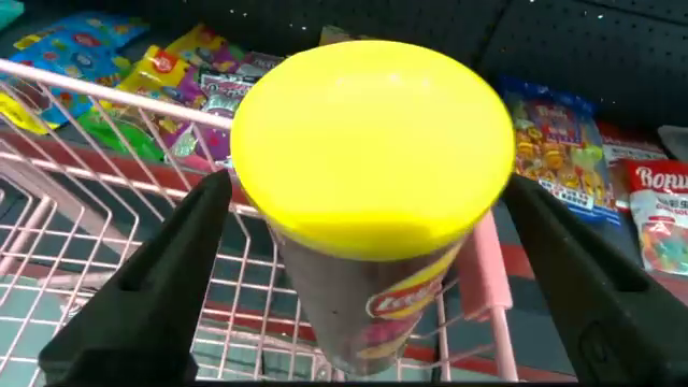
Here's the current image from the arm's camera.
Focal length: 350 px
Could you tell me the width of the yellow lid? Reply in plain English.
Around 7.2 cm, I'd say.
